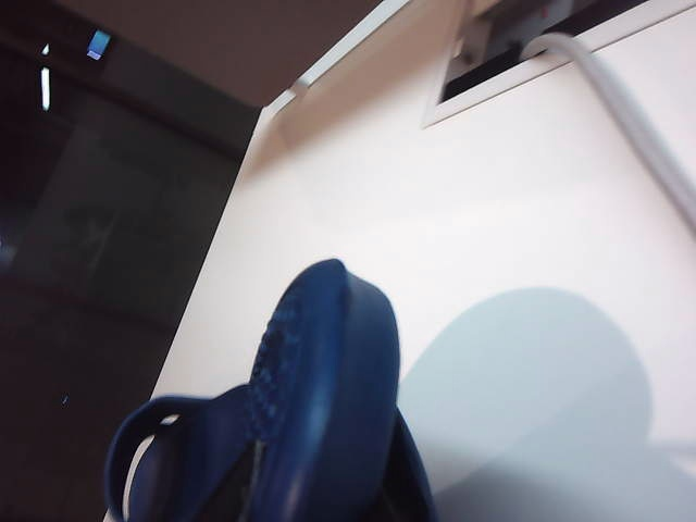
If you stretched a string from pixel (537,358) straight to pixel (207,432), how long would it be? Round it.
27 centimetres.
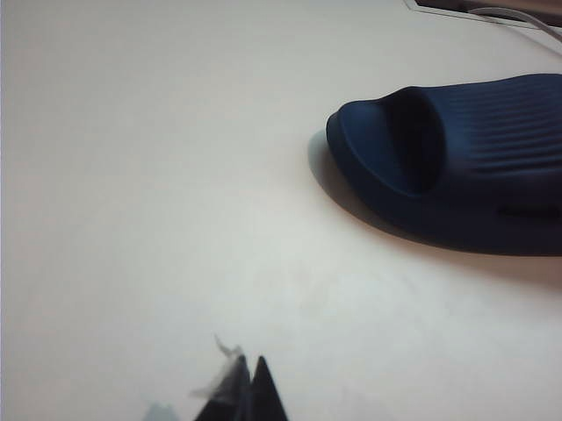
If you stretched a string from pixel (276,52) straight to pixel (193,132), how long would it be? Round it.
14 centimetres.
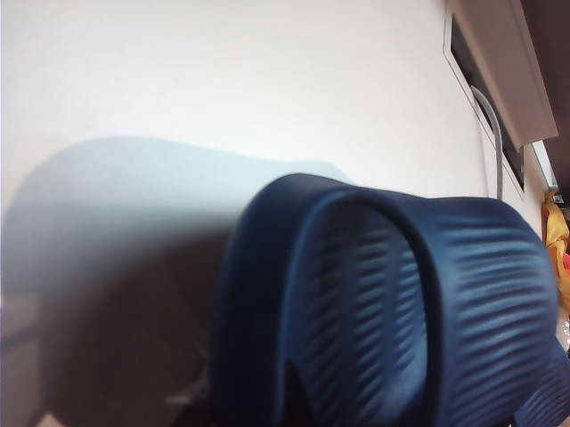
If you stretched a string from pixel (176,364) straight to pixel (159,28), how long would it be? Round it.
12 centimetres.
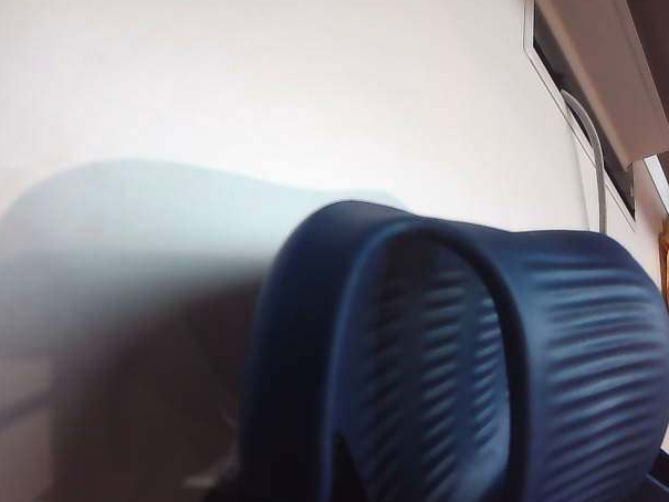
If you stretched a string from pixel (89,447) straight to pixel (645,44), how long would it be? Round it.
63 centimetres.
